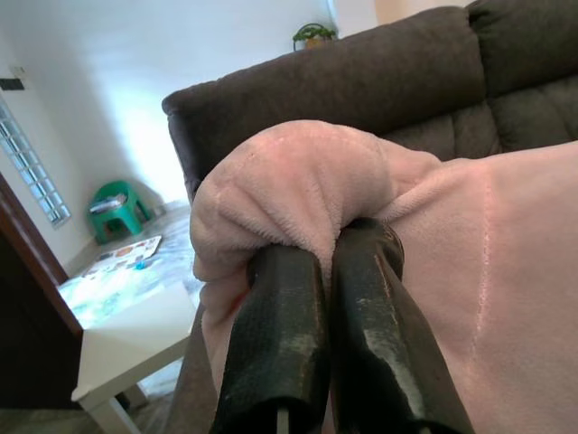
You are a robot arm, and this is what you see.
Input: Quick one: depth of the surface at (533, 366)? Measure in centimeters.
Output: 8.8 centimeters.
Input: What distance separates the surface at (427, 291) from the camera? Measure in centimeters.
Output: 10.4 centimeters.
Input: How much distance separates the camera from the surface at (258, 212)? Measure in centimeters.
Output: 8.1 centimeters.
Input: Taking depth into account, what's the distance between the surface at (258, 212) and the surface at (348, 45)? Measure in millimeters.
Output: 770 millimeters.
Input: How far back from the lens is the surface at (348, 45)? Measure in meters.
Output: 0.758 meters.
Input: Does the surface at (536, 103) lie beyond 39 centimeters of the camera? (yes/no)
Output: Yes.
